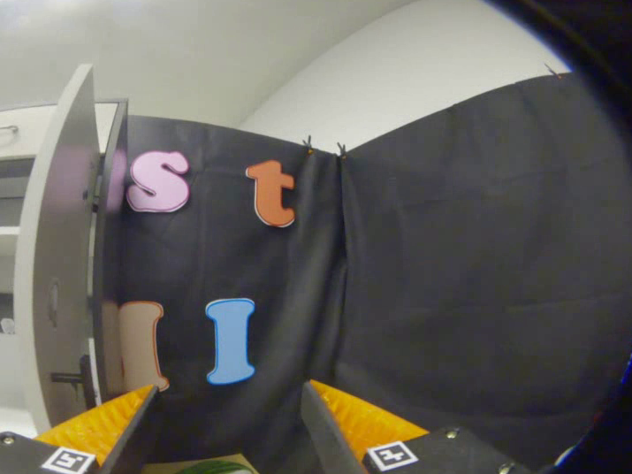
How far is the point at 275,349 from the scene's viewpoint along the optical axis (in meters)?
0.880

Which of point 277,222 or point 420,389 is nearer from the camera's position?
point 420,389

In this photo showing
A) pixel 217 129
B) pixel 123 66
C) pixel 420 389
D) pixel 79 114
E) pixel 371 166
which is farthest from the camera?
pixel 123 66

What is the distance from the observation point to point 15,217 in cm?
41.9

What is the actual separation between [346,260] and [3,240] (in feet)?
3.587

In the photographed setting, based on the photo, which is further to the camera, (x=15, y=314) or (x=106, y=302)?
(x=106, y=302)

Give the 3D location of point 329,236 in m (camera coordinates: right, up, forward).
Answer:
(0.053, 0.003, 1.105)

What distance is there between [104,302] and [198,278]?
42.3 cm

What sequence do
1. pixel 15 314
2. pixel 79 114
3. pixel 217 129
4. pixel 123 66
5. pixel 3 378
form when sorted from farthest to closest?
pixel 123 66, pixel 217 129, pixel 3 378, pixel 79 114, pixel 15 314

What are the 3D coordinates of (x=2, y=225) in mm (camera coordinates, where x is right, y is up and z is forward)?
(-775, 75, 389)

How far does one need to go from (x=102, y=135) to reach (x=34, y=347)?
0.458 meters

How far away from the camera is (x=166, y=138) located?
2.709 feet

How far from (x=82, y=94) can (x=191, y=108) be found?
7.795 feet

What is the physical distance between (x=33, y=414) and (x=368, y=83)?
172.6 cm

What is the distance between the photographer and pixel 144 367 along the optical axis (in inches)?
23.52

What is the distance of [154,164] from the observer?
0.756 metres

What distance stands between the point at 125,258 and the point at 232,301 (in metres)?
0.357

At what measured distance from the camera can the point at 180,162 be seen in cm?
81.8

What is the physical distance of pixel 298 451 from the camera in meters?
0.847

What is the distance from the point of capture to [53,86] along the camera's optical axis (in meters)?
1.122

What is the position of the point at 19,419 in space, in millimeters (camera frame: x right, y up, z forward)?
(-598, -447, 222)

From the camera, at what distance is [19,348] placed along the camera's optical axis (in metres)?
0.095

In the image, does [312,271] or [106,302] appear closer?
[106,302]
